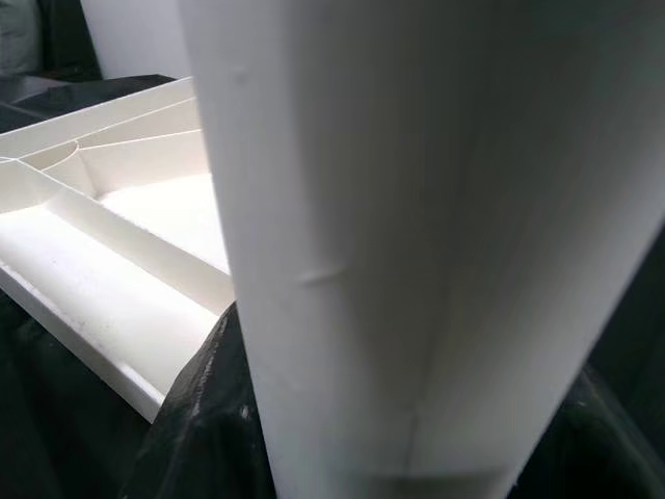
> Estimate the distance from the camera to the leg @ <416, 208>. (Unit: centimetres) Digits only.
4.9
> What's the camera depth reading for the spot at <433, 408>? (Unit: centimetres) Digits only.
6.0
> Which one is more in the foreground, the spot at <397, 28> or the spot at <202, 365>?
spot at <397, 28>
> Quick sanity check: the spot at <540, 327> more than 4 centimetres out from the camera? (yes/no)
Yes.
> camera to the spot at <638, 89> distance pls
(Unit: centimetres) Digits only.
5.0
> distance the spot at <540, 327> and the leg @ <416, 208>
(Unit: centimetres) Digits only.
2.9
